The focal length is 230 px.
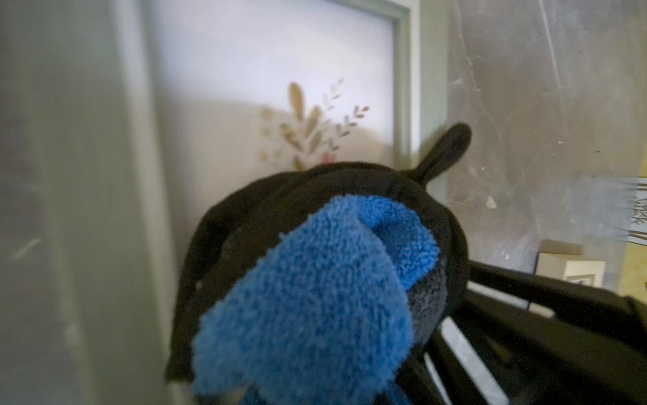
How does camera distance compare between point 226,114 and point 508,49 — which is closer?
point 226,114

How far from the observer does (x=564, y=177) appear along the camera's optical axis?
223 millimetres

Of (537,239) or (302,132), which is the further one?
(537,239)

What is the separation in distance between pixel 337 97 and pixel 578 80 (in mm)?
266

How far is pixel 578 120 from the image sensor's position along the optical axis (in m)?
0.223

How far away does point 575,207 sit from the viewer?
24.7cm

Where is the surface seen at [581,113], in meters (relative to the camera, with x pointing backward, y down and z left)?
(-0.223, -0.077, -0.255)

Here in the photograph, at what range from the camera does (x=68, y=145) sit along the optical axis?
6.7 cm

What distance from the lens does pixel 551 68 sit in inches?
7.25

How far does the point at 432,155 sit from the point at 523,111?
4.35 inches

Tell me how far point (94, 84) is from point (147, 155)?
0.021 m

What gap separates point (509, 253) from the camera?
18.9 cm

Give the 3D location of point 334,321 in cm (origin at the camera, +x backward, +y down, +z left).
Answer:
(-5.2, 2.7, -0.3)

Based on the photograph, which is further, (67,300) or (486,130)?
(486,130)

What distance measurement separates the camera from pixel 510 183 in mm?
175

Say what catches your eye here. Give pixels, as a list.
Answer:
- bright-blue cloth (315, 298)

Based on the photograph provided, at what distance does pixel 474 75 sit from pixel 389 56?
0.220 ft

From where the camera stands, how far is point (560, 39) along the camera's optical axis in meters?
0.186
